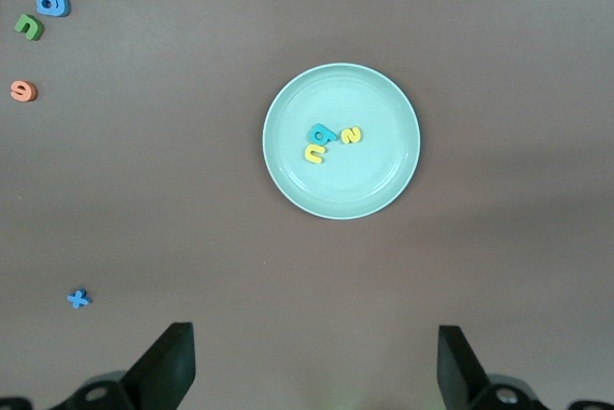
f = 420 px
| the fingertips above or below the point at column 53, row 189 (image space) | below |
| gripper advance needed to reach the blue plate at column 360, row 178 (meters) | 0.397 |
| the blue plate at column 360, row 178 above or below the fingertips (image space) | above |
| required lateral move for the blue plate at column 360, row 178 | right |
